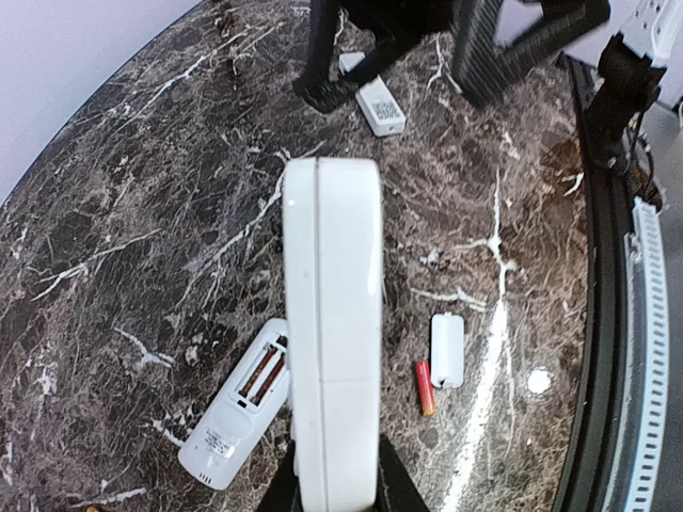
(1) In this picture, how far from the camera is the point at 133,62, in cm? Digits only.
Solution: 48.4
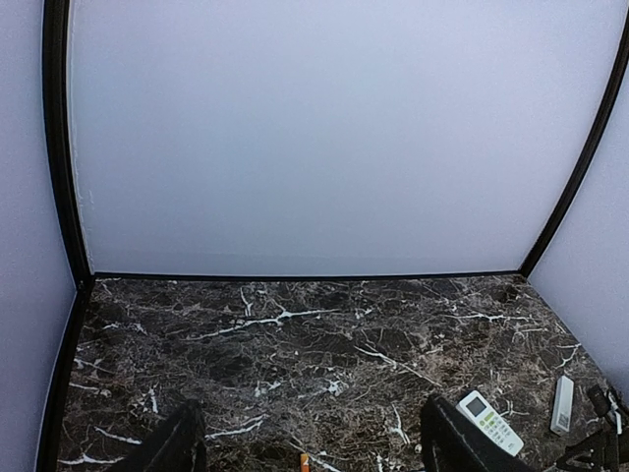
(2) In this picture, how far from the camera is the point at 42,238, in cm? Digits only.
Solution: 40.2
